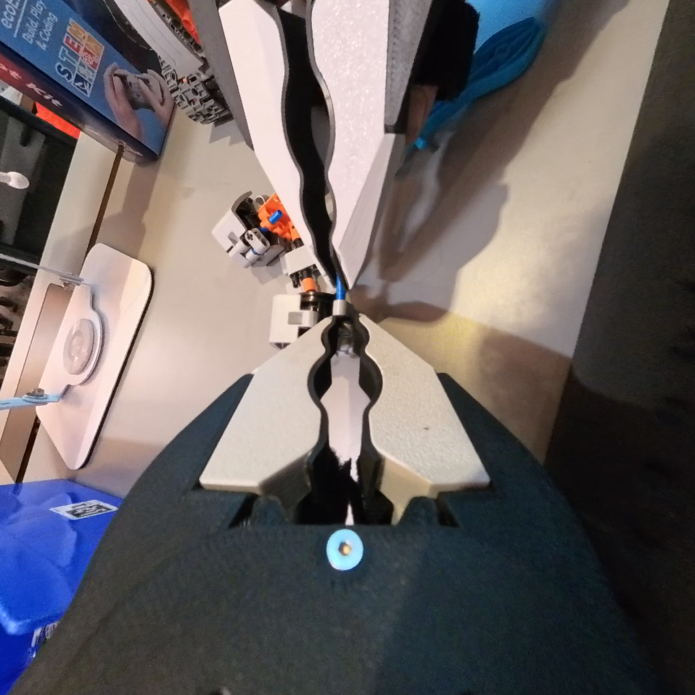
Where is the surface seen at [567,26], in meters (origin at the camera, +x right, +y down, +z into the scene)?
(0.108, -0.157, 0.142)

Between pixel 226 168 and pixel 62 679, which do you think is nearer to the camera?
pixel 62 679

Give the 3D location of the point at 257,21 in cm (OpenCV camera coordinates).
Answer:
(-2.9, -10.5, 9.4)

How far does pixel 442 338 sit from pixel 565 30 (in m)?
0.16

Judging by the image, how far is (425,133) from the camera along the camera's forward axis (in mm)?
161

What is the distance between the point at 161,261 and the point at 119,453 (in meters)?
0.18

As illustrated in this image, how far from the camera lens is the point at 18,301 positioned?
2.87 m

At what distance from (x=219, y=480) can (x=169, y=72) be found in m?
0.33

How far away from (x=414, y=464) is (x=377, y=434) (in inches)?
0.47

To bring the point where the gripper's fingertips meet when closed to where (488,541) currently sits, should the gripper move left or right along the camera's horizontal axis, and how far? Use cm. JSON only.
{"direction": "right", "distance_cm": 2.6}

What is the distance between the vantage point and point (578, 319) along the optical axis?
0.12 meters

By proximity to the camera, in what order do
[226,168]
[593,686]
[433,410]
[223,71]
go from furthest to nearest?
[226,168]
[223,71]
[433,410]
[593,686]

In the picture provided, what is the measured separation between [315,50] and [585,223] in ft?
0.41

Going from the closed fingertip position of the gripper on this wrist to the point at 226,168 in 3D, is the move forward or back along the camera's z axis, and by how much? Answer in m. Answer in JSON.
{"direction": "forward", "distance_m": 0.108}

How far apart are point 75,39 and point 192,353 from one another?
284 millimetres

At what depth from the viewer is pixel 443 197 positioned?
0.525ft

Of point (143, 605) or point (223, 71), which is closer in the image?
point (143, 605)

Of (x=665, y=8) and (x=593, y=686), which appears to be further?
(x=665, y=8)

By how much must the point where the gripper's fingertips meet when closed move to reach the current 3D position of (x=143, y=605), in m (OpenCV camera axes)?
(-0.030, 0.054, -0.109)

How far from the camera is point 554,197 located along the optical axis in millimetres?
134

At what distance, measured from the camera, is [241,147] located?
0.833 ft

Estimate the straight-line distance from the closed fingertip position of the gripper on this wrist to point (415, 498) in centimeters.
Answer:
10.4

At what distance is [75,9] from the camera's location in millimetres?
243

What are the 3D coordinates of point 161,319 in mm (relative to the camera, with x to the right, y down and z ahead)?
(-173, -26, 272)

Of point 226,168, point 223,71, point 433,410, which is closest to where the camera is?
point 433,410

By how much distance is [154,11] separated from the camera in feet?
0.60

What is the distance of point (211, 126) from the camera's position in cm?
28.1
